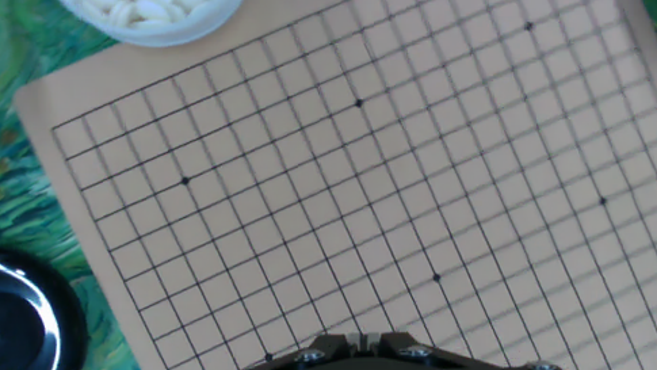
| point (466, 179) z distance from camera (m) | 0.449 |
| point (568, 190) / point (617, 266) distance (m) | 0.069 |
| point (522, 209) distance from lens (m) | 0.450 |
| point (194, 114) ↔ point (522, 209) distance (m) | 0.251 |
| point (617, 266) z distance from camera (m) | 0.451 |
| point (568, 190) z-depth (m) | 0.449 |
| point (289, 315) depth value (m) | 0.453 |
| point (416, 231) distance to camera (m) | 0.450 |
